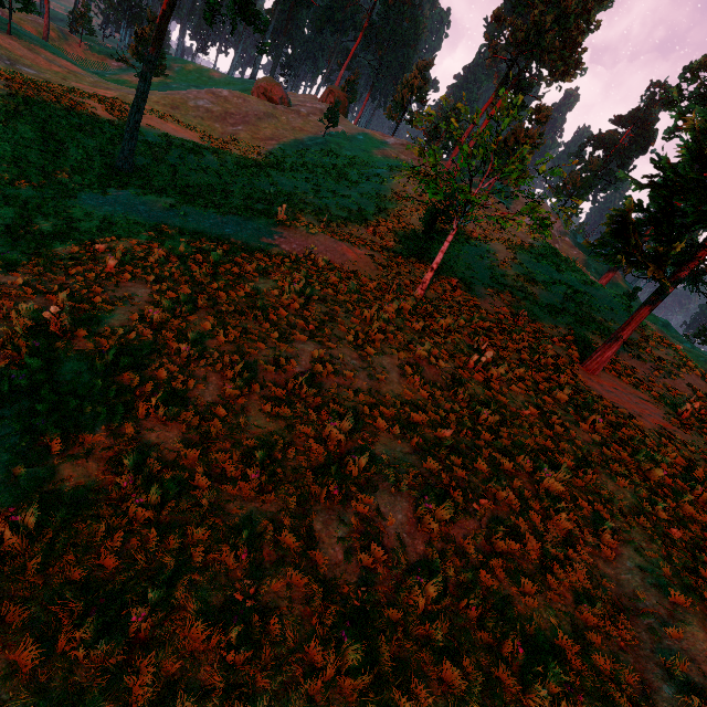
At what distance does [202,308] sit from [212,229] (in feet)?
26.2

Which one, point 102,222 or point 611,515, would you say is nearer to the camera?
point 611,515

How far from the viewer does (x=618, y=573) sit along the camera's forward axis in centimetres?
629

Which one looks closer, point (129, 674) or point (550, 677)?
point (129, 674)

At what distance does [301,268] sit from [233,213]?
5835 mm

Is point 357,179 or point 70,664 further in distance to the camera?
point 357,179

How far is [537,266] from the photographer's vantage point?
76.3 ft

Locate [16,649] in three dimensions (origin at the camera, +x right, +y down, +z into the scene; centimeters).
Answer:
(-352, 309, 369)

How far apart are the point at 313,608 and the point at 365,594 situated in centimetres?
73

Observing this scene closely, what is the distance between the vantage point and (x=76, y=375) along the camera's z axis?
6.64m

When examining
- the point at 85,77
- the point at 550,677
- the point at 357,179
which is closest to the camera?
the point at 550,677

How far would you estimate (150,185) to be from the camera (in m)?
18.9

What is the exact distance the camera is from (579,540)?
658cm

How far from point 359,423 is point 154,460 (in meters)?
3.74

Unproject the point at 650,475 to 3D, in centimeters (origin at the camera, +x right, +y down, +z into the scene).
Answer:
(718, 295, 855)

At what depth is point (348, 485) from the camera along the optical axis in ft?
19.8

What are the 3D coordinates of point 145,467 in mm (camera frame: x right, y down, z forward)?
(-3330, 1828, 5652)

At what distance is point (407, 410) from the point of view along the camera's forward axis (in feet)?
26.1

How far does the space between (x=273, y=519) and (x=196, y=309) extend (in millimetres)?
5947

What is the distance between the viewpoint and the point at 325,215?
800 inches

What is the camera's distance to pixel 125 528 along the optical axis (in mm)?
5016

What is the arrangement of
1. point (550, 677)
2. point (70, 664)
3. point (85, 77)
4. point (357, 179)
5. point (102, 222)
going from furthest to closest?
point (85, 77) → point (357, 179) → point (102, 222) → point (550, 677) → point (70, 664)

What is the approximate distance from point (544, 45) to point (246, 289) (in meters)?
38.9
